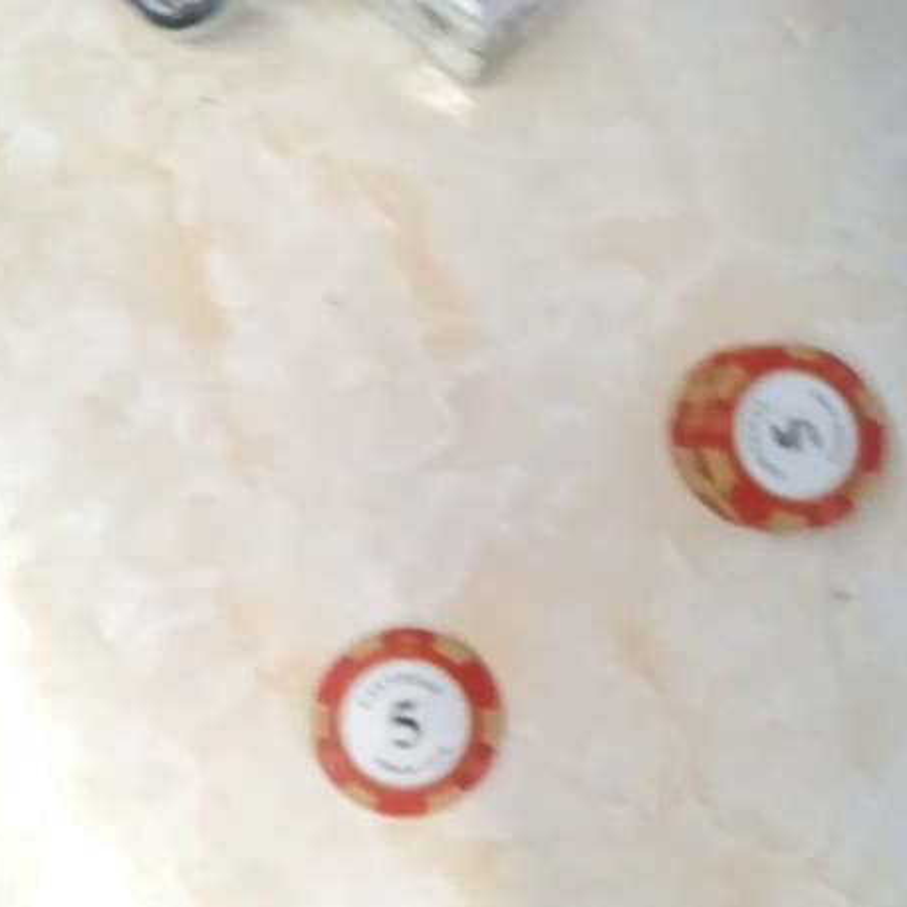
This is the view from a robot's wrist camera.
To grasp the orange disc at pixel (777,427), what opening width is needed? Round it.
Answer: 0.05 m, roughly.
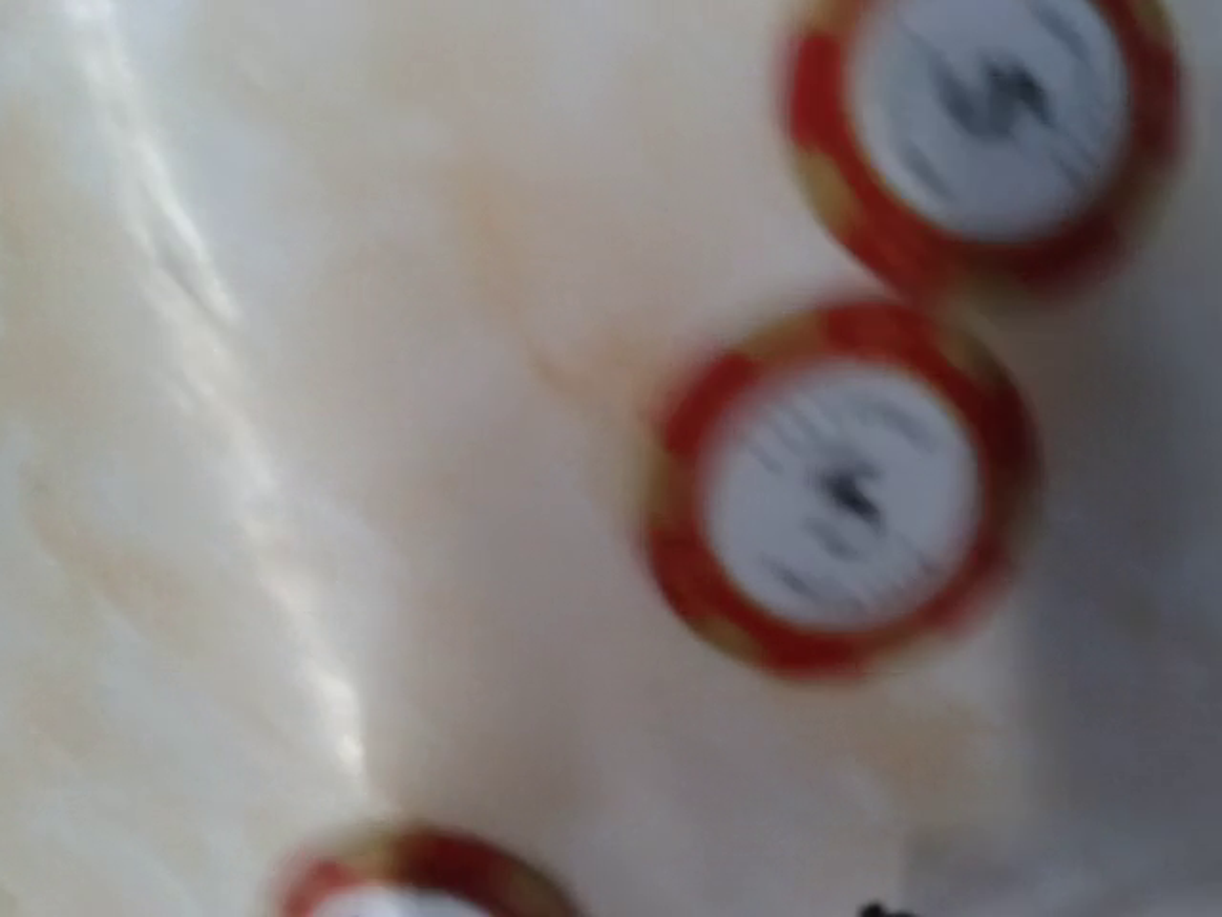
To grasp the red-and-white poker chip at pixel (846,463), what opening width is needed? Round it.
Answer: 0.04 m, roughly.
